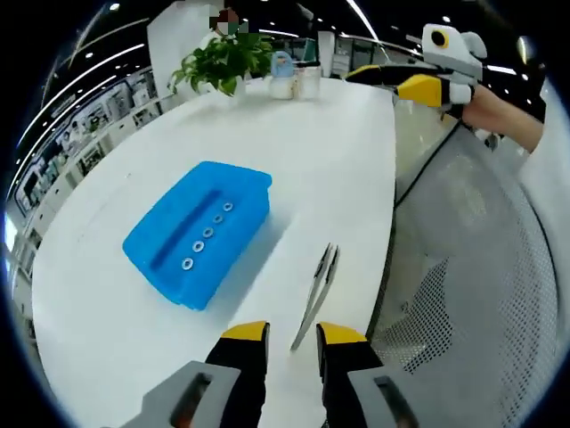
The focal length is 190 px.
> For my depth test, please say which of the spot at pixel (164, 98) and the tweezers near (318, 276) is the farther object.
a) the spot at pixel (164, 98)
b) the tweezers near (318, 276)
a
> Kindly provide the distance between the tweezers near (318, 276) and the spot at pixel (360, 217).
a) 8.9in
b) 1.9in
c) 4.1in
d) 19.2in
c
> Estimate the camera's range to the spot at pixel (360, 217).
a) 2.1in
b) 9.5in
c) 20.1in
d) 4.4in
b
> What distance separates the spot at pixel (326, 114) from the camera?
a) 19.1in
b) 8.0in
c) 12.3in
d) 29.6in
a
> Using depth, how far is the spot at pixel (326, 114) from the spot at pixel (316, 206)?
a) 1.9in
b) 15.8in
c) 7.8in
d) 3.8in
b
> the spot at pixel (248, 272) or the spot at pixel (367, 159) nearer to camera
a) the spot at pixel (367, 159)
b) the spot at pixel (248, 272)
b
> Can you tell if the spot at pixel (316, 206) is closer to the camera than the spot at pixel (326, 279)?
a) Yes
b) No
b
